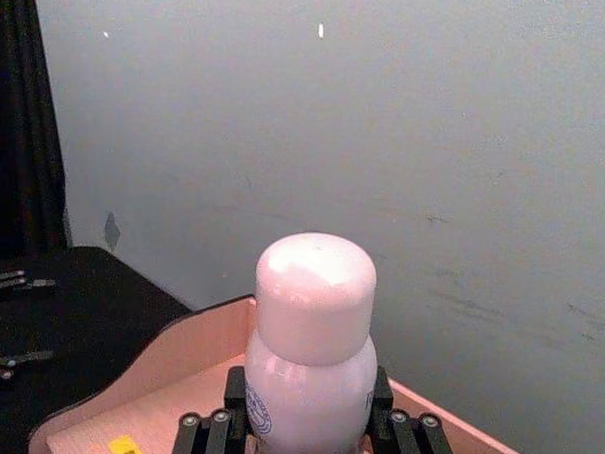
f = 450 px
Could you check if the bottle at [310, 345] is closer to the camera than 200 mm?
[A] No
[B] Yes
B
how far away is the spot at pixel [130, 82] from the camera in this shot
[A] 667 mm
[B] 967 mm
A
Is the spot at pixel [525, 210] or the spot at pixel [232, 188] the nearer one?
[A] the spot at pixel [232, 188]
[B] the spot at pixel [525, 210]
B
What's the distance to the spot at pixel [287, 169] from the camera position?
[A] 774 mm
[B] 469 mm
B
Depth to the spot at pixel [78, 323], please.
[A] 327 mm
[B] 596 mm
B
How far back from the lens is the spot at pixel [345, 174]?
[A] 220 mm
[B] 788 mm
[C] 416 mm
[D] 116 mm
C
